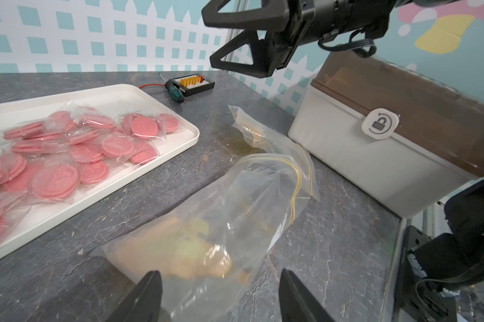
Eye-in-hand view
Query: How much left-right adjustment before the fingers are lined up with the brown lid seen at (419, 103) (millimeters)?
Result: Right by 343 millimeters
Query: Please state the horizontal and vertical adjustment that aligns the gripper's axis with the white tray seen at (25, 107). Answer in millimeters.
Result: Left by 309 millimeters, then up by 31 millimeters
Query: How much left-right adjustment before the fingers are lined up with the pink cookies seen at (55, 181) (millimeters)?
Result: Left by 187 millimeters
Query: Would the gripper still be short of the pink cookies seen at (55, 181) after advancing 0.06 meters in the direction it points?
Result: Yes
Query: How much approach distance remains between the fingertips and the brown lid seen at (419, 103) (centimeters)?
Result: 28.7 centimeters
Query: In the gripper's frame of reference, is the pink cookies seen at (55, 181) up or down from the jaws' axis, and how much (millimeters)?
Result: Down by 24 millimeters
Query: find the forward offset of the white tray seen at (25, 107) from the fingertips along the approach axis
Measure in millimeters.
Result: 263 millimeters
